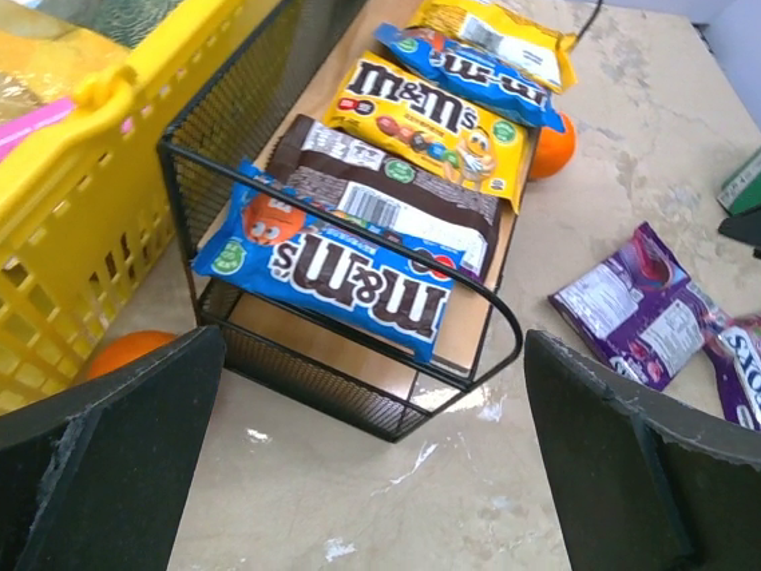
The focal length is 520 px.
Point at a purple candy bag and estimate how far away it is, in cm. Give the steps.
Position in the image: (637, 309)
Endpoints: (599, 263), (683, 363)
Span in pixels = sqrt((683 - 599)^2 + (363 - 263)^2) = 131 px
Physical span: about 12.0 cm
Distance from the camera = focal length * physical span / span in pixels = 520 * 12.0 / 131 = 47.6 cm
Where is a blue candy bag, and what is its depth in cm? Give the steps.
Position in the image: (274, 250)
Endpoints: (219, 228), (442, 317)
Span in pixels = sqrt((442 - 219)^2 + (317 - 228)^2) = 240 px
Physical span: about 11.2 cm
Distance from the camera = focal length * physical span / span in pixels = 520 * 11.2 / 240 = 24.3 cm
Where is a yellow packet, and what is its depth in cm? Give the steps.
Position in the image: (384, 106)
Endpoints: (342, 86), (524, 169)
Span in pixels = sqrt((524 - 342)^2 + (169 - 86)^2) = 200 px
Physical span: about 12.4 cm
Distance from the camera = focal length * physical span / span in pixels = 520 * 12.4 / 200 = 32.2 cm
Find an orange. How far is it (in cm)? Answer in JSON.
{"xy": [557, 146], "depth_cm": 51.7}
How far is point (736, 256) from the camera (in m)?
0.614
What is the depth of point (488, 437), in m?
0.424
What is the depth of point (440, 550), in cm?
37.4
